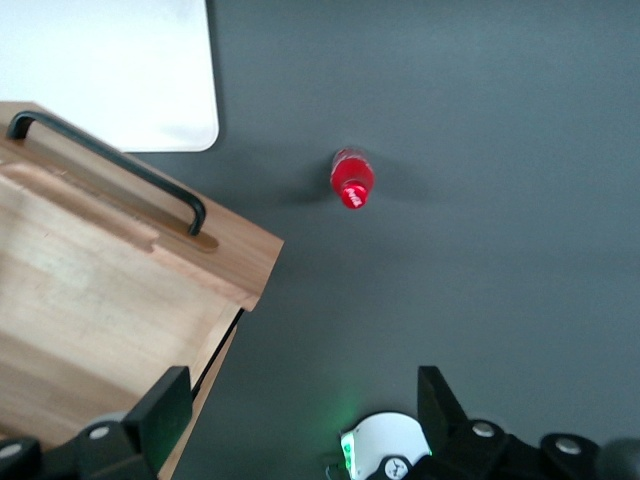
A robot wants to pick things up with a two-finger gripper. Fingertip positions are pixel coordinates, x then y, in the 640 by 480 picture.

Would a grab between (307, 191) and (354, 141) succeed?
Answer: No

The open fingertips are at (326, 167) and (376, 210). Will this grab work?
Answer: Yes

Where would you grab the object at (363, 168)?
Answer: [[327, 188], [377, 178]]

